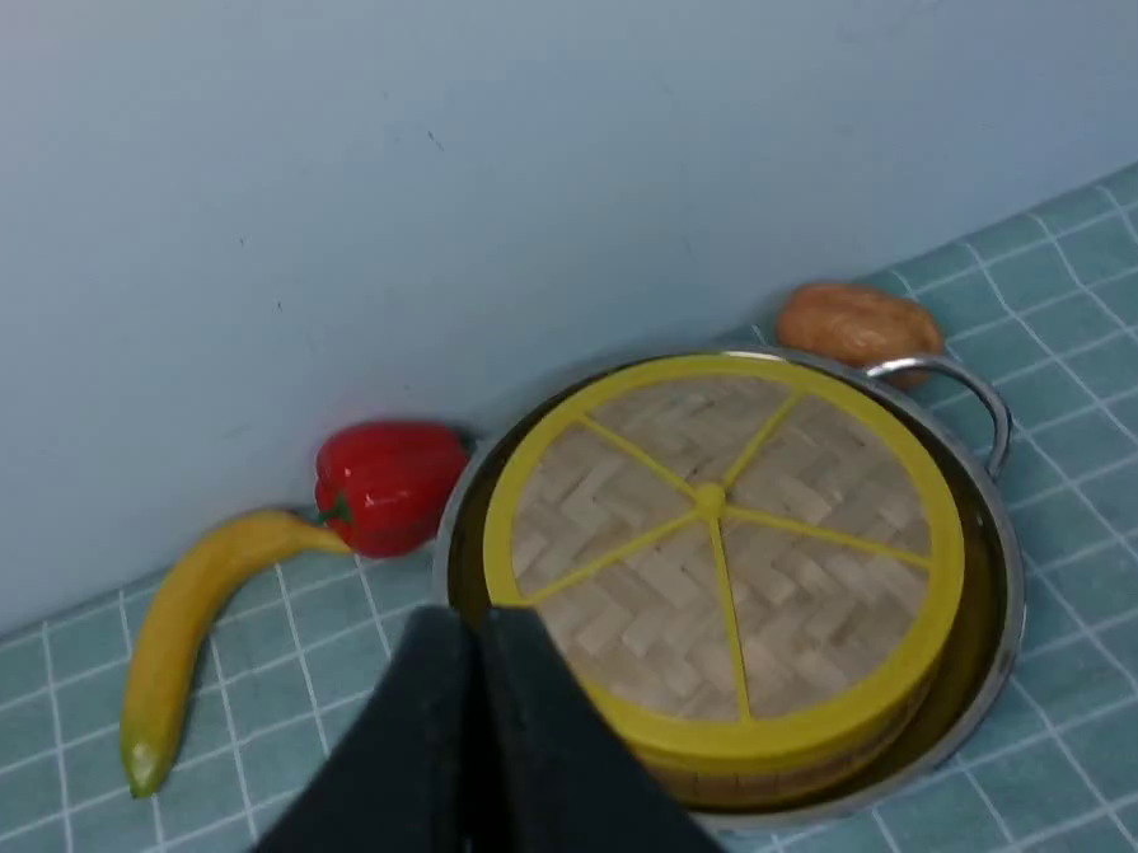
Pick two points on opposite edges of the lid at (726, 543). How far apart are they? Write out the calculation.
True span ≈ 21.6 cm
Edge pixels: (578, 390), (890, 711)
Apparent span = √((890 − 578)² + (711 − 390)²) = 448 px
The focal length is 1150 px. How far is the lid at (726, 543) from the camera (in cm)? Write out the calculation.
Distance from the camera = focal length × true span / apparent span = 1150 × 21.6 / 448 = 55.4 cm
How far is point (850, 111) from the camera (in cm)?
60.9
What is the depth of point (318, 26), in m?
0.456
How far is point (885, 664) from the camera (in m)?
0.484
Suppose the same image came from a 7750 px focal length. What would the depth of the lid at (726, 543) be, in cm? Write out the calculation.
Distance from the camera = focal length × true span / apparent span = 7750 × 21.6 / 448 = 373.7 cm
